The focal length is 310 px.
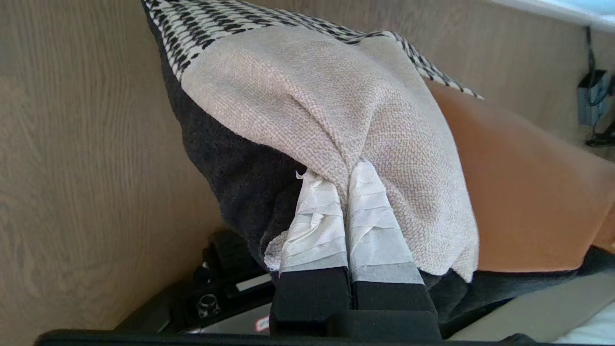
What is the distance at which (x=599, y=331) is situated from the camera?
1367mm

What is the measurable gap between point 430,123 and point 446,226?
4.5cm

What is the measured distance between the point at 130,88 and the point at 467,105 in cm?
48.0

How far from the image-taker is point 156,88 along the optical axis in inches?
19.85

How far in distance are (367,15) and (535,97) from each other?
2.454ft

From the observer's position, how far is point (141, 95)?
19.47 inches

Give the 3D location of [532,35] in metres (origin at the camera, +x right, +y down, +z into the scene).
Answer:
(0.676, -0.427, 0.945)

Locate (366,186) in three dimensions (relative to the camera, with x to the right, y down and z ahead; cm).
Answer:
(1.9, 0.3, 10.5)

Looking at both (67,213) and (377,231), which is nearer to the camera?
(377,231)

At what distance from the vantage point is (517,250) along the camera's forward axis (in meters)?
0.191

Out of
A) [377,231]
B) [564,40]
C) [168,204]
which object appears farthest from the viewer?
[564,40]

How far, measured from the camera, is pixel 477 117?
0.700 ft

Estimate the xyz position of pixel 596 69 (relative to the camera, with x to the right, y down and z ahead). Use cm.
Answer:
(105.7, -39.2, 114.9)

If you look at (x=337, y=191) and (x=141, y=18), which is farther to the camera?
(x=141, y=18)

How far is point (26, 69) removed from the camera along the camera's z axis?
415mm

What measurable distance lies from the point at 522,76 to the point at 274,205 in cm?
115.3

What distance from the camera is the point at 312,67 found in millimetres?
140

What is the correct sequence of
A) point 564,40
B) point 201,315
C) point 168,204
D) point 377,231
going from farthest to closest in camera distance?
point 564,40 > point 168,204 > point 201,315 > point 377,231

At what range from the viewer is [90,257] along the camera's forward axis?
51.8 centimetres

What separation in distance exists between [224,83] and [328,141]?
0.066 meters

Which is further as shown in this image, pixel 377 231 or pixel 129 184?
pixel 129 184

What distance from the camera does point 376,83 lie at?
13.4 cm

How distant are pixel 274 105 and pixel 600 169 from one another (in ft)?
0.757
